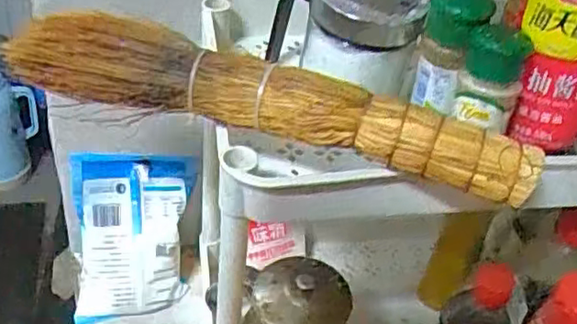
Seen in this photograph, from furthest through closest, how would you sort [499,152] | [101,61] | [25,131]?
[25,131], [101,61], [499,152]

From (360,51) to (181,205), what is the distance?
0.274 m

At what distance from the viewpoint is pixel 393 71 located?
0.444 meters

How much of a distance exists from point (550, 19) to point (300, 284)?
0.279 metres

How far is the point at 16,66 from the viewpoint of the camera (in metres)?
0.387

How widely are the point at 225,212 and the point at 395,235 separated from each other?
376 mm

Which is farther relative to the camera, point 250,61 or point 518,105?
point 518,105

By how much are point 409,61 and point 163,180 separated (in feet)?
0.943

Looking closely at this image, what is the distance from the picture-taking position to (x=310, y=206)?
0.378 m

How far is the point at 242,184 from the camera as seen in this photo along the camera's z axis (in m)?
0.358

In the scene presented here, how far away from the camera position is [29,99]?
1.656m

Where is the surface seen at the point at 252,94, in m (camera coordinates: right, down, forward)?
(-0.020, -0.038, 0.359)

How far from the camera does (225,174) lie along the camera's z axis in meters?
0.366

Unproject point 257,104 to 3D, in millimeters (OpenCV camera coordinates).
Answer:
(-17, -32, 360)

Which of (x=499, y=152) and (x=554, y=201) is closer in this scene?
(x=499, y=152)

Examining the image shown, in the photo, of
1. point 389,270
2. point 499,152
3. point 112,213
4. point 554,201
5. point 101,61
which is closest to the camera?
point 499,152

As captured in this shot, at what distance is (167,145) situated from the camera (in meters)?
0.591

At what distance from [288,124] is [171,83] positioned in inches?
2.80

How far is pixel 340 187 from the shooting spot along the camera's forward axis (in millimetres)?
370

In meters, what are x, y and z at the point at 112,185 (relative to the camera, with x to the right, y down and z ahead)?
(-0.168, 0.023, 0.614)

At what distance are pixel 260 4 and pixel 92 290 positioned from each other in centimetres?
31.4

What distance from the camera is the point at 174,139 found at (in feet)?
1.917

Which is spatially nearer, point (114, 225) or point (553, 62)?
point (553, 62)
